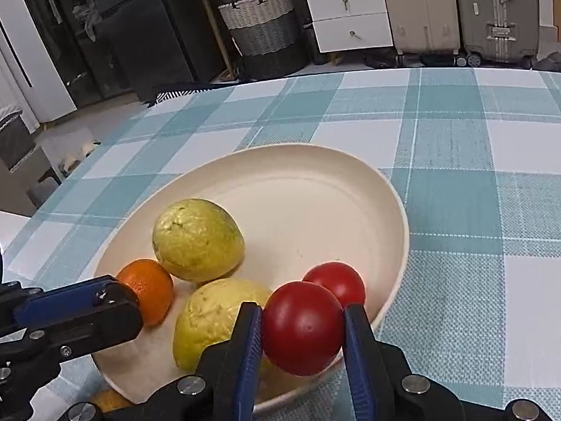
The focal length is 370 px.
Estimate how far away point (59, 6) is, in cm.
177.9
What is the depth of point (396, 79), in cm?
36.5
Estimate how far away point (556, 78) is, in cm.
29.9
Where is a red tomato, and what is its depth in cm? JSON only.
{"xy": [302, 326], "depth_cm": 10.8}
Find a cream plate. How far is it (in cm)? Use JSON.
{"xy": [305, 205], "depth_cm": 24.0}
